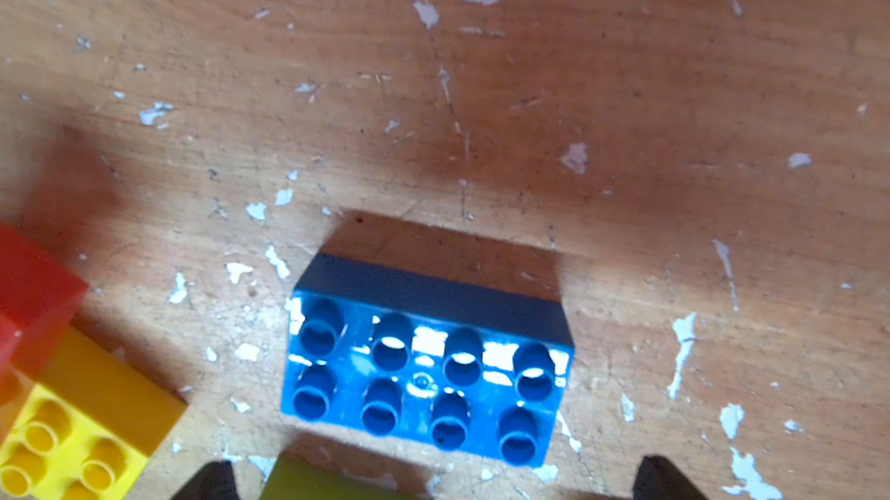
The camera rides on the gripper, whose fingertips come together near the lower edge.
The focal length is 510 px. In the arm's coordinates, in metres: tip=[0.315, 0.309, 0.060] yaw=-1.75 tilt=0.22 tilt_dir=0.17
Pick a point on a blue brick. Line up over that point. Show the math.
Blue brick: pixel (428, 375)
Going straight down, the gripper lands at: (450, 409)
Gap right in the image ≈ -0.005 m
Gap up in the image ≈ 0.006 m
Image right, in the arm's axes = (cos(yaw), sin(yaw)) = (cos(-1.75), sin(-1.75)) = (-0.178, -0.984)
Image up, in the arm's axes = (-sin(yaw), cos(yaw)) = (0.984, -0.178)
Move = gap right * image right + gap up * image up = -0.005 * (-0.178, -0.984) + 0.006 * (0.984, -0.178) = (0.007, 0.004) m
Target = tip + move = (0.315, 0.309) + (0.007, 0.004) = (0.322, 0.313) m
Length of the move = sqrt(0.007^2 + 0.004^2) = 0.008 m
Lined up to begin with (within 0.02 m)? 0.008 < 0.02, so yes
